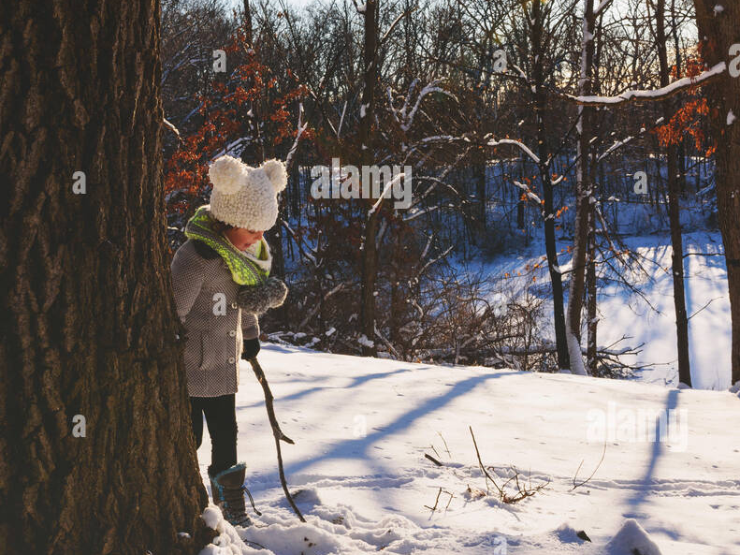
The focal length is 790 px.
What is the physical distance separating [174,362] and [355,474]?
1.79 m

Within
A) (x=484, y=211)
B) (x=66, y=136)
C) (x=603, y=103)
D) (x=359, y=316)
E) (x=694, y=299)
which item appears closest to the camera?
(x=66, y=136)

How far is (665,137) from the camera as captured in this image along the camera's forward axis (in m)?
9.16

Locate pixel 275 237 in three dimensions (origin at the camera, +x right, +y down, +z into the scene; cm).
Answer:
(-245, -105, 2042)

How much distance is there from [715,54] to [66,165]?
6330 mm

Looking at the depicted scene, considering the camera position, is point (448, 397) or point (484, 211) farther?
point (484, 211)

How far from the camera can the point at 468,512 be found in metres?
3.45

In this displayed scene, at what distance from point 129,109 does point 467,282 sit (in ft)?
59.4

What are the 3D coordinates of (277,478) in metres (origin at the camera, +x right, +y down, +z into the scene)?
(-0.42, 0.91, 3.66)

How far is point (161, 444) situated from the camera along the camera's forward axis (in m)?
2.26

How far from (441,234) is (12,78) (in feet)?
105

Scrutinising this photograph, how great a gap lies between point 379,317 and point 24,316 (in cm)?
1544

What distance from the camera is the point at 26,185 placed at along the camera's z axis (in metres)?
1.91

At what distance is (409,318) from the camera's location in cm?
1728

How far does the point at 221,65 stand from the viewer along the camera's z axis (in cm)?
1701

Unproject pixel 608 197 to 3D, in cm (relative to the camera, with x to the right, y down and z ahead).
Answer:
(1036, -352, 3434)

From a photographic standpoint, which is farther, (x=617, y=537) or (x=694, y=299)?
(x=694, y=299)

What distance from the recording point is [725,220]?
6.96 meters

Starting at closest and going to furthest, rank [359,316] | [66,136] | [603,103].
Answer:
[66,136]
[603,103]
[359,316]

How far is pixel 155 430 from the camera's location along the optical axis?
2240 mm

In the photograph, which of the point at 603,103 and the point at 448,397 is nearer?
the point at 448,397

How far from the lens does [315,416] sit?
16.3 feet

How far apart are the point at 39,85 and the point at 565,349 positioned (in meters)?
13.6
